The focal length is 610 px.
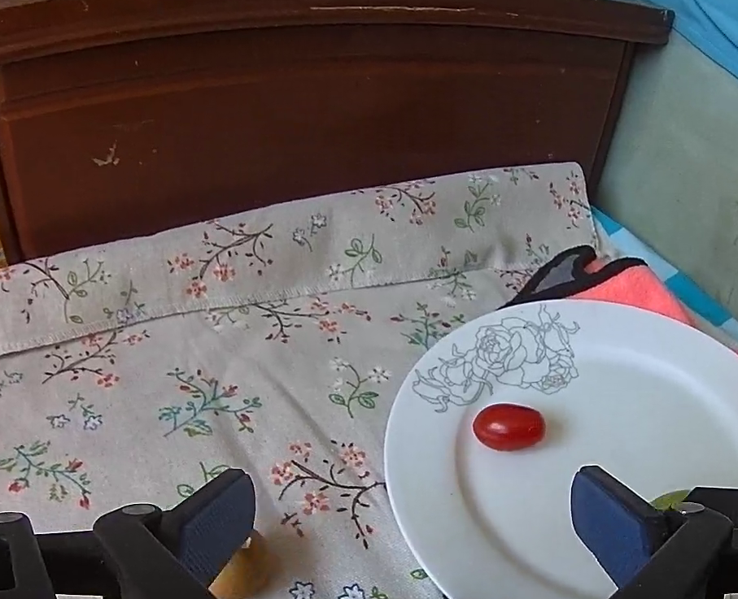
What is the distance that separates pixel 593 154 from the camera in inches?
18.39

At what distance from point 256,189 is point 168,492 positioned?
19.3 cm

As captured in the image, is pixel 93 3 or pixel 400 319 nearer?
pixel 93 3

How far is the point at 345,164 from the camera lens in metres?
0.376

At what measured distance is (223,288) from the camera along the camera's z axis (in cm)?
33.3

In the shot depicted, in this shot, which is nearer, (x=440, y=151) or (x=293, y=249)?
(x=293, y=249)

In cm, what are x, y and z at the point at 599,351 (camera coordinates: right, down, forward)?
(12.0, 2.7, 30.1)

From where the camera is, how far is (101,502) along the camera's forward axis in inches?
8.88

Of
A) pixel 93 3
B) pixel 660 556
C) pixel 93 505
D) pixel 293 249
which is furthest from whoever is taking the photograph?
pixel 293 249

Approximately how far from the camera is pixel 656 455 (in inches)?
9.87

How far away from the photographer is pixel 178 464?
0.244 meters

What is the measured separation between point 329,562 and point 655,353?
0.647 ft

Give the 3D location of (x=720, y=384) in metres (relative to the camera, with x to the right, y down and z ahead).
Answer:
(0.180, 0.042, 0.273)

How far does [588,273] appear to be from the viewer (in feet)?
1.170

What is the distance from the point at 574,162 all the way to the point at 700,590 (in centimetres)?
43.2

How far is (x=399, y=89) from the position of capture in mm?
358

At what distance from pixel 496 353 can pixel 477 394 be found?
2.7 cm

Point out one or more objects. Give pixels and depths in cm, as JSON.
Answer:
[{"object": "dark wooden cabinet", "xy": [292, 111], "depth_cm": 34.0}, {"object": "floral cloth", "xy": [129, 355], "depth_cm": 30.1}]
